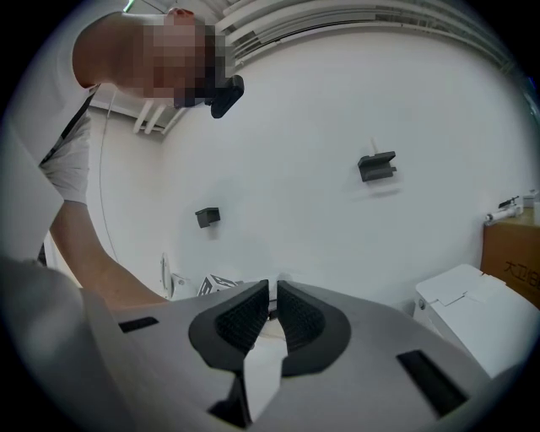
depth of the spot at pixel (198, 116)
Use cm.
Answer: 116.9
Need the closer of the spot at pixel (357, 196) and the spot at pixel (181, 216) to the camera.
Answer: spot at pixel (357, 196)
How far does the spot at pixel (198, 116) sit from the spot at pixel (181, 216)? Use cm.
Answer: 122.0
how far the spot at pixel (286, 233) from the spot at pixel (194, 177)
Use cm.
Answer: 108.1
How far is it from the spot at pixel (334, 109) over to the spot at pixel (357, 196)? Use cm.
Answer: 56.4
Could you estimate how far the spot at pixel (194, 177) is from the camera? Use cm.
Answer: 115.2
